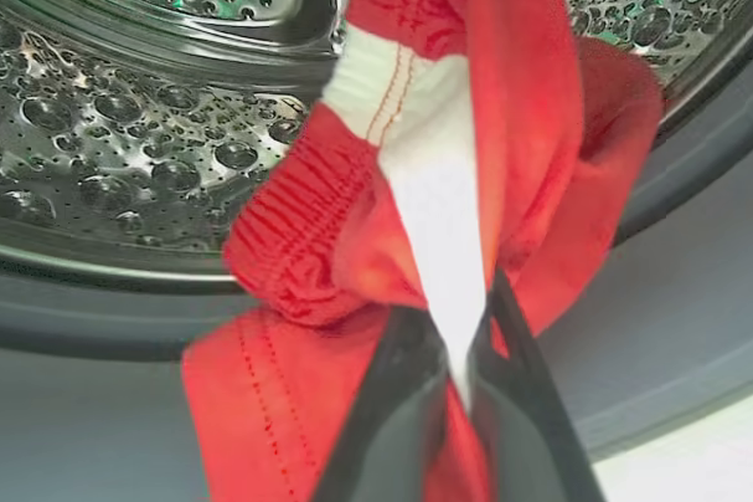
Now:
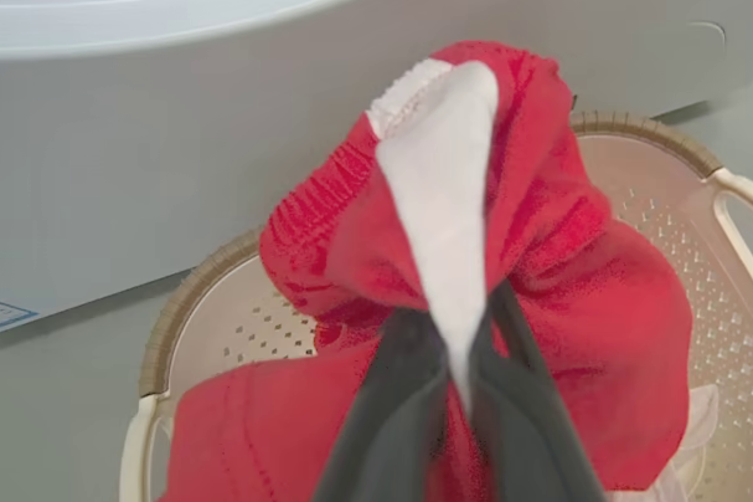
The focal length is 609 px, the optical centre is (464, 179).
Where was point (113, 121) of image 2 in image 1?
out of view
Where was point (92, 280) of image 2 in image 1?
out of view
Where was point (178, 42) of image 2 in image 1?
out of view
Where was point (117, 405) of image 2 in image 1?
out of view
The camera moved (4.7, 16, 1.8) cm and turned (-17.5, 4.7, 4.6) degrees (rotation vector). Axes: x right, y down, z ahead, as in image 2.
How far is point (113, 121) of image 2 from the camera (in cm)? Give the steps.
Match in image 1: out of view, so can't triangulate
Depth by eye ≈ 24.4 cm
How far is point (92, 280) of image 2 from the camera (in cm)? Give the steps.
Match in image 1: out of view, so can't triangulate
Depth by eye ≈ 35.8 cm
